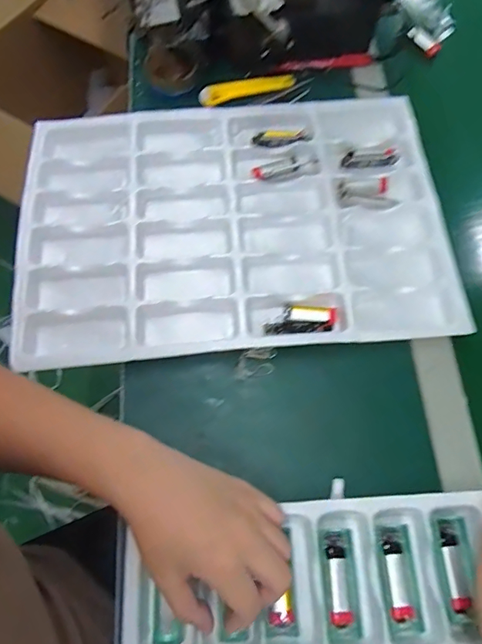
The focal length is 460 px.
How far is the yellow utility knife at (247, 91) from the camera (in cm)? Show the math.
Edges: (198, 98), (294, 77)
True span across the view ~ 12.6 cm
Apparent span = sqrt((294 - 198)**2 + (98 - 77)**2) = 98 px
Distance = focal length * true span / apparent span = 460 * 12.6 / 98 = 59.1 cm
